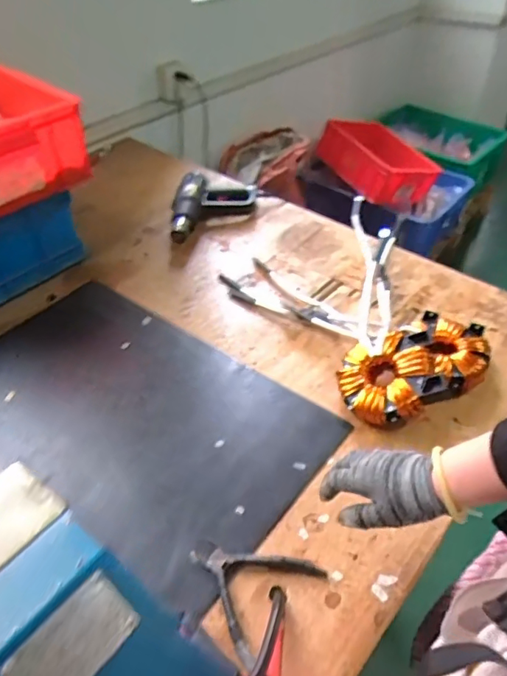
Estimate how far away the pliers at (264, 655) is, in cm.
59.4
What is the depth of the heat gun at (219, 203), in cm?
111.7
